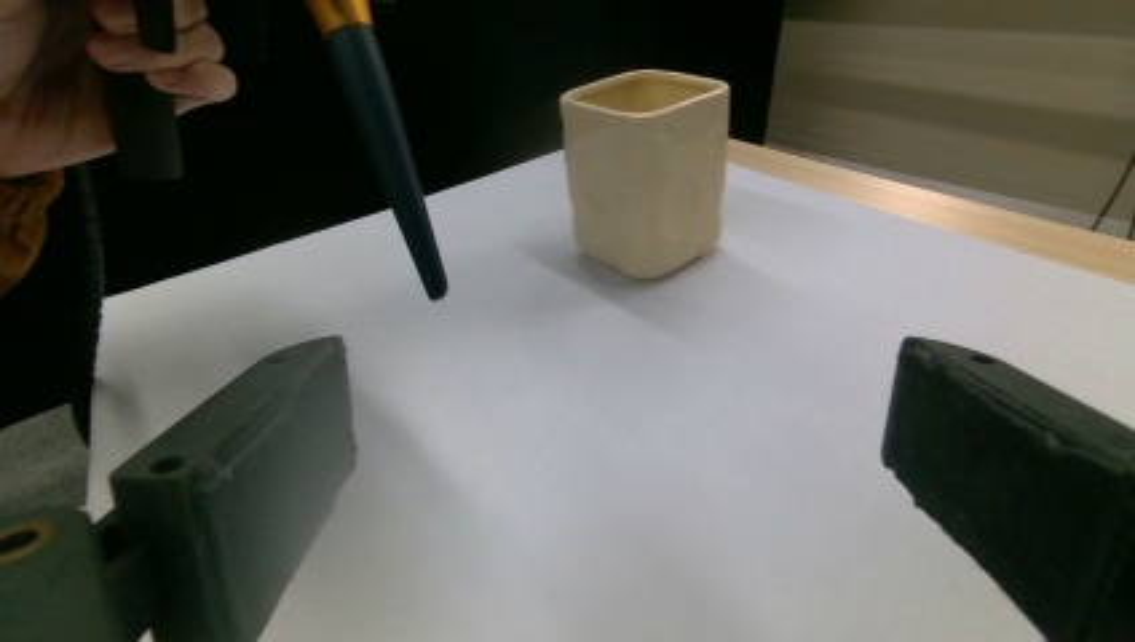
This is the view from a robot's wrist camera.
narrower than 0.06 m, the cream square cup?
=> No
How long is the cream square cup, in metres? No need to be exact. Digits only.
=> 0.14
